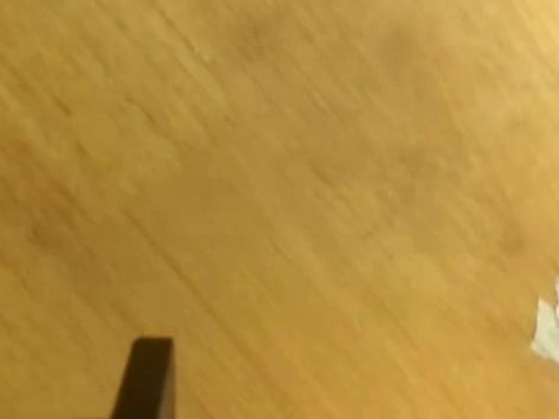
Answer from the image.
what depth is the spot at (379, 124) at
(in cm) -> From the lens, the spot at (379, 124) is about 24.3cm away.
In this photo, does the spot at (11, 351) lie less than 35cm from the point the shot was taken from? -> Yes.
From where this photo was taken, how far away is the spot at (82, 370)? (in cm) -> The camera sees the spot at (82, 370) at a depth of 20.0cm.
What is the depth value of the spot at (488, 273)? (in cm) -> The spot at (488, 273) sits 25.0cm from the camera.
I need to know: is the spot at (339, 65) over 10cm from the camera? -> Yes.
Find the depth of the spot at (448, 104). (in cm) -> Relative to the camera, the spot at (448, 104) sits at a depth of 25.3cm.
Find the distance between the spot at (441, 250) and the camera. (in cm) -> Measured from the camera, the spot at (441, 250) is 24.5cm away.
